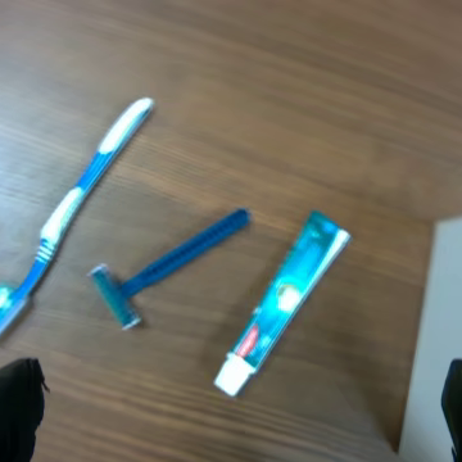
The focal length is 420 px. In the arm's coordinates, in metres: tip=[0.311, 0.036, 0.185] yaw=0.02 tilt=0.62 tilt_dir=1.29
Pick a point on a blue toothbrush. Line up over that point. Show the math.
Blue toothbrush: pixel (4, 302)
Spot straight below the gripper: (184, 318)
Offset right in the image ≈ -0.111 m
Offset up in the image ≈ 0.011 m
Image right, in the arm's axes = (cos(yaw), sin(yaw)) = (cos(0.02), sin(0.02)) = (1.000, 0.020)
Image up, in the arm's axes = (-sin(yaw), cos(yaw)) = (-0.020, 1.000)
Move = offset right · image right + offset up · image up = -0.111 · (1.000, 0.020) + 0.011 · (-0.020, 1.000) = (-0.111, 0.009) m
New position = tip + move = (0.311, 0.036) + (-0.111, 0.009) = (0.200, 0.045) m
Length of the move = √((-0.111)² + 0.009²) = 0.111 m
Lined up before the move (within 0.02 m)? 0.111 ≥ 0.02, so no
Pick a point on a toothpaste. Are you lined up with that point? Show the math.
Toothpaste: pixel (324, 238)
Spot straight below the gripper: (184, 318)
Offset right in the image ≈ 0.100 m
Offset up in the image ≈ 0.058 m
Image right, in the arm's axes = (cos(yaw), sin(yaw)) = (cos(0.02), sin(0.02)) = (1.000, 0.020)
Image up, in the arm's axes = (-sin(yaw), cos(yaw)) = (-0.020, 1.000)
Move = offset right · image right + offset up · image up = 0.100 · (1.000, 0.020) + 0.058 · (-0.020, 1.000) = (0.099, 0.060) m
New position = tip + move = (0.311, 0.036) + (0.099, 0.060) = (0.410, 0.096) m
Length of the move = √(0.099² + 0.060²) = 0.116 m
Lined up (within 0.02 m)? 0.116 ≥ 0.02, so no
